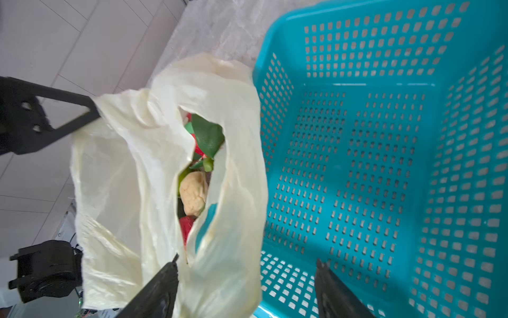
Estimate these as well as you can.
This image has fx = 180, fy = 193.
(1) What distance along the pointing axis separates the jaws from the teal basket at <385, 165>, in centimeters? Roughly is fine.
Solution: 16 cm from the fingertips.
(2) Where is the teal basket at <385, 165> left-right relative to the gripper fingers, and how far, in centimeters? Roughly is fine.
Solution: 19 cm to the right or so.
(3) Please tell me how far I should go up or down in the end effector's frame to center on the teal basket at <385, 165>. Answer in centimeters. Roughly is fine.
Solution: It's 2 cm down in the gripper's frame.
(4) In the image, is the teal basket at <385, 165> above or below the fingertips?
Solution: The teal basket at <385, 165> appears above the fingertips in the image.
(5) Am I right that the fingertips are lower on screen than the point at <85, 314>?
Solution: No.
